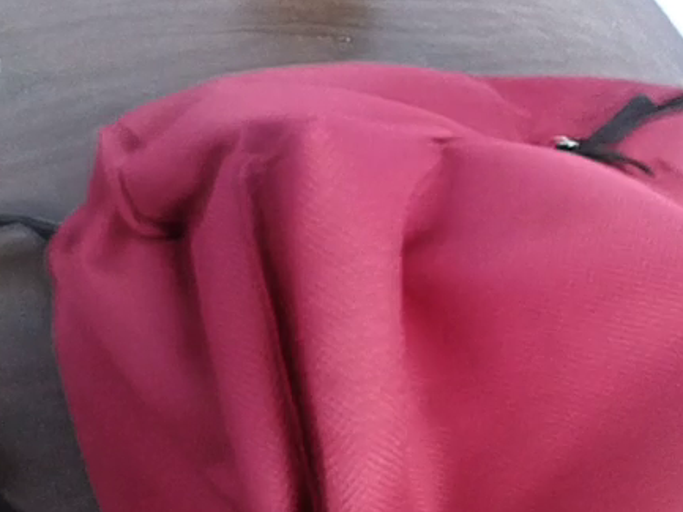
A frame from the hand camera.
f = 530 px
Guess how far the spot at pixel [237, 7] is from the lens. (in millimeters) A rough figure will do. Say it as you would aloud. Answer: three hundred six millimetres
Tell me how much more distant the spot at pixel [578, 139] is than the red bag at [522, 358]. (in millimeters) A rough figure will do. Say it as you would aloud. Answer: one hundred thirty millimetres
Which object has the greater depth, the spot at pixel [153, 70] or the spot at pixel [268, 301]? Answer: the spot at pixel [153, 70]
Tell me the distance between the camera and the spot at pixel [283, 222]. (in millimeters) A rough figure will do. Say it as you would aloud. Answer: ninety-six millimetres
